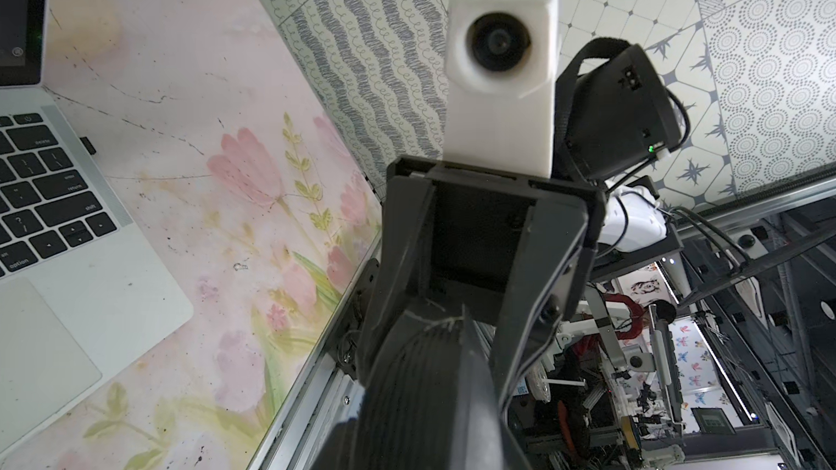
can u tell if the keyboard near (0, 205) is left or right of gripper
Options: right | left
left

Determine the left-right offset of the laptop near (40, 294) from the fingertips.
Options: 26.5 centimetres to the right | 26.5 centimetres to the left
26.5 centimetres to the left

How far must you still advance to be level with the keyboard near (0, 205)?
Options: 26.8 centimetres | 17.5 centimetres
17.5 centimetres

What's the approach-axis offset to the laptop near (40, 294) from the fingertips?
Options: 10.7 centimetres | 21.5 centimetres | 15.2 centimetres
15.2 centimetres

